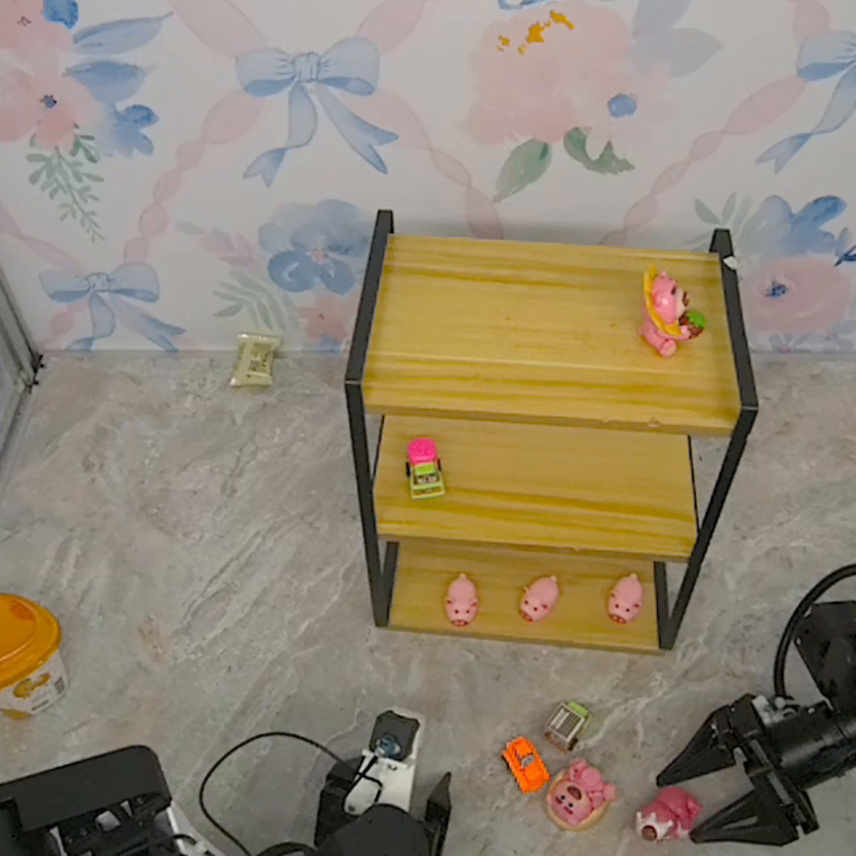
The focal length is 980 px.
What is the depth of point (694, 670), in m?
0.966
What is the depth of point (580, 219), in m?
1.105
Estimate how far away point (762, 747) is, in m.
0.786
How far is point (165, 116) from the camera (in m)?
1.007
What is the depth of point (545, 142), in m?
1.035
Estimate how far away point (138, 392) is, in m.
1.194
